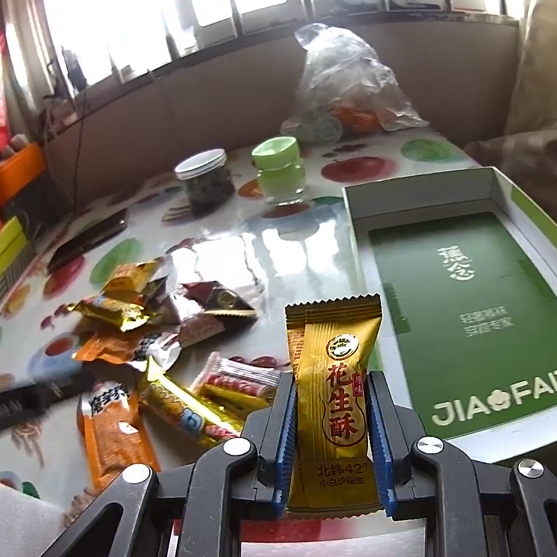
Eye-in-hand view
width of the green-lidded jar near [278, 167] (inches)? approx. 2.0 inches
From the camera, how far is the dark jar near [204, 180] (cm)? approx. 37.9 centimetres
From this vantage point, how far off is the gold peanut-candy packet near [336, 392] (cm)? approx. 10.3 centimetres
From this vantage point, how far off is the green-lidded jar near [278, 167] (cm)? approx. 33.9 centimetres
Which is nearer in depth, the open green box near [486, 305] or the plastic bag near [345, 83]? the open green box
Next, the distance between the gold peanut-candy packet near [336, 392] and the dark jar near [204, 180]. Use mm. approx. 362 millimetres
